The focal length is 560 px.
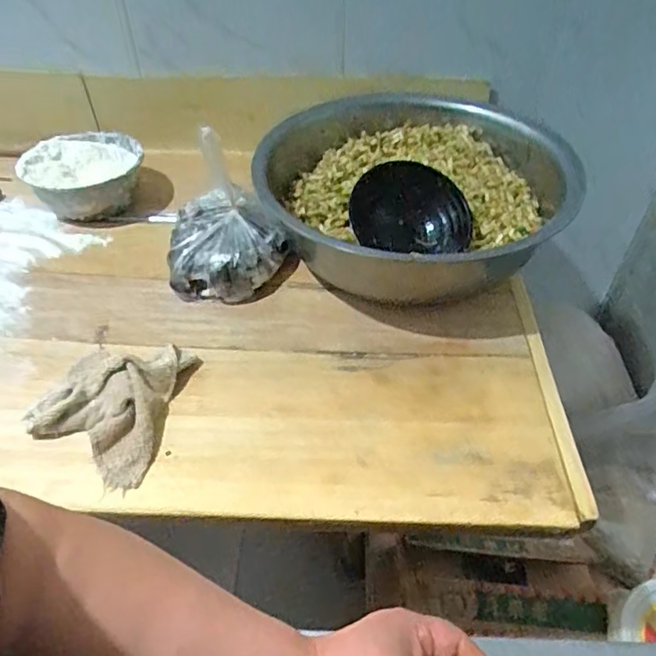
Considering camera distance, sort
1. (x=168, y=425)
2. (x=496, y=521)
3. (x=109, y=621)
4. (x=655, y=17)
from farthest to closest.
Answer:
(x=655, y=17) → (x=168, y=425) → (x=496, y=521) → (x=109, y=621)

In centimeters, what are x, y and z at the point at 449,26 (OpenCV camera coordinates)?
(26.2, -65.2, 121.6)

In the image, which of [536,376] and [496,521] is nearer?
[496,521]

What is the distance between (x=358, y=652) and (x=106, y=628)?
143mm

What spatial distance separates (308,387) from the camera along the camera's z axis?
778 millimetres

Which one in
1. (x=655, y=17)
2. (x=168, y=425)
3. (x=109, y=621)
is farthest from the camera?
(x=655, y=17)

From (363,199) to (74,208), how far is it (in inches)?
21.99

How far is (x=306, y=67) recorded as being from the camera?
1.17m

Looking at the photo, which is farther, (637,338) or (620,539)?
(637,338)

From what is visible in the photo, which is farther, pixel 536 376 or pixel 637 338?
pixel 637 338

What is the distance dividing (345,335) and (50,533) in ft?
1.90

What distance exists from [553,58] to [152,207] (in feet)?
3.03

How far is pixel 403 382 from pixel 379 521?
0.641ft

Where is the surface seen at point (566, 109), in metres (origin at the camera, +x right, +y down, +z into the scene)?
(0.560, -0.512, 1.318)

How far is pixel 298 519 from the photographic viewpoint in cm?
64.3

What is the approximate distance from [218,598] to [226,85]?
1056mm

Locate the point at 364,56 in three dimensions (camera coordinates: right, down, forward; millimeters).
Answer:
(78, -579, 1199)

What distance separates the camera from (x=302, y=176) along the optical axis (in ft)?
3.22

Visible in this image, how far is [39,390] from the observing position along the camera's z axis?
0.78 m

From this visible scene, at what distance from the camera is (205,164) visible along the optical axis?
1.21 m

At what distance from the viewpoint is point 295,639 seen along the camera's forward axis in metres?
0.33

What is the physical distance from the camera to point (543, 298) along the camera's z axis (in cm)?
159.7

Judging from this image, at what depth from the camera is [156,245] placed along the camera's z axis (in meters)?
1.01
